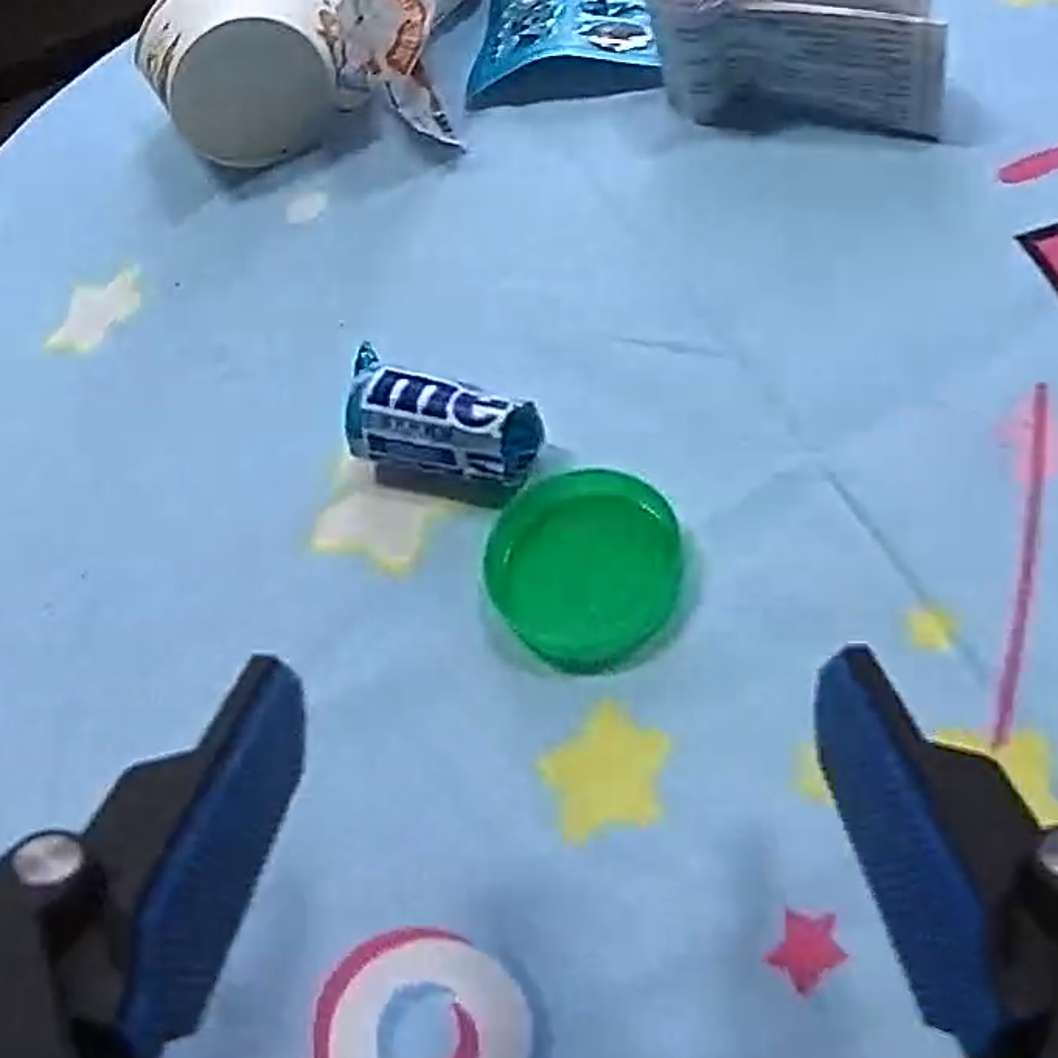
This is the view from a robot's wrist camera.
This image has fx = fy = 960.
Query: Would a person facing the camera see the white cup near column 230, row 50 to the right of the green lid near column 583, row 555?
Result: yes
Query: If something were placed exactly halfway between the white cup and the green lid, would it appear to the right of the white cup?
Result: yes
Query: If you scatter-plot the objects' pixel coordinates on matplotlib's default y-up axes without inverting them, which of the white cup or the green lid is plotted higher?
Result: the green lid
